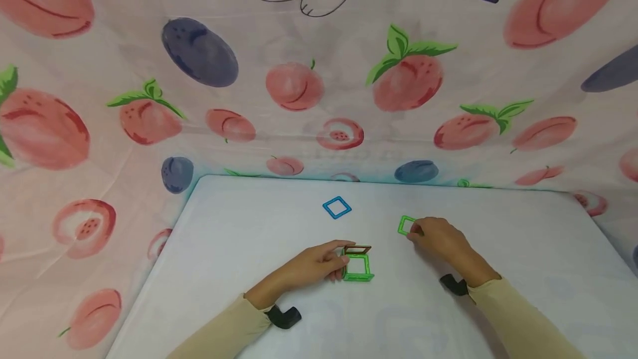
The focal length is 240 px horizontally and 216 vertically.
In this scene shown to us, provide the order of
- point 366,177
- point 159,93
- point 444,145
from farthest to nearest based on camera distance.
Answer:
point 366,177, point 444,145, point 159,93

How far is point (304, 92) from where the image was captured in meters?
0.400

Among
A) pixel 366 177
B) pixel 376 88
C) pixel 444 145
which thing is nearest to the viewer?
pixel 376 88

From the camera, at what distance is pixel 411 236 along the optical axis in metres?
0.540

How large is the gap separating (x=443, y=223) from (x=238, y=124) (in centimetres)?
46.5

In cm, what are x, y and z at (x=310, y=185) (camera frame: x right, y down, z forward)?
(-1.8, 1.4, 64.7)

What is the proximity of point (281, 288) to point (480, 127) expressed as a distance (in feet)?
1.574

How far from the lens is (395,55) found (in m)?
0.338

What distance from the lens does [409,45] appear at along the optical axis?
327 millimetres

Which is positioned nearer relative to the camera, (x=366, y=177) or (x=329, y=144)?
(x=329, y=144)

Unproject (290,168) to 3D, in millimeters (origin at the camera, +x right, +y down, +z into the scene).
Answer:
(-70, -34, 606)

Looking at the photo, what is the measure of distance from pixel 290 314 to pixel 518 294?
0.362 m

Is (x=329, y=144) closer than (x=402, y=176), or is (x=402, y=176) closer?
(x=329, y=144)

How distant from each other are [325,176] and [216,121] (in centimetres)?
30.0

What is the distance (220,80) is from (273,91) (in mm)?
83

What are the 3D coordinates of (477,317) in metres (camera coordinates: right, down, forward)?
(0.296, 0.282, 0.442)

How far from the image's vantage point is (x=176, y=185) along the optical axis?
1.890ft

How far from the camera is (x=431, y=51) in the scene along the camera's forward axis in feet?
1.094

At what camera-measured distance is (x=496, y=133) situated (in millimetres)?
453

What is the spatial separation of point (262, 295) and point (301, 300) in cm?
9.9

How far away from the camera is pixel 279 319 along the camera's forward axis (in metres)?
0.408

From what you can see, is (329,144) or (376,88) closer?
(376,88)

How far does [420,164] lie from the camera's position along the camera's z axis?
0.565 m
